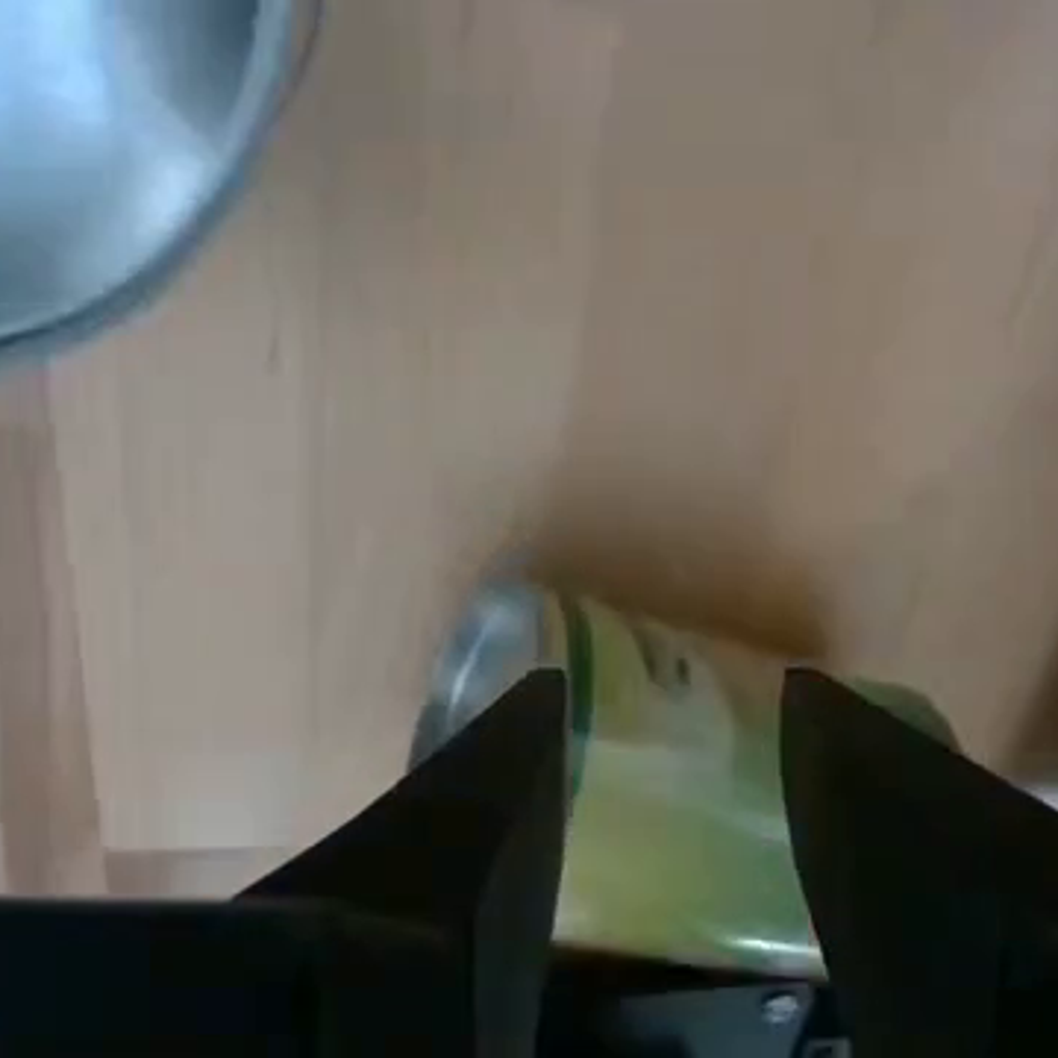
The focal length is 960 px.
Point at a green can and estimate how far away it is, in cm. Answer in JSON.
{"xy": [680, 891], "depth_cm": 16.7}
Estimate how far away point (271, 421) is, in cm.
18.1
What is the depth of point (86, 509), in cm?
18.1
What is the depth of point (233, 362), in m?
0.174
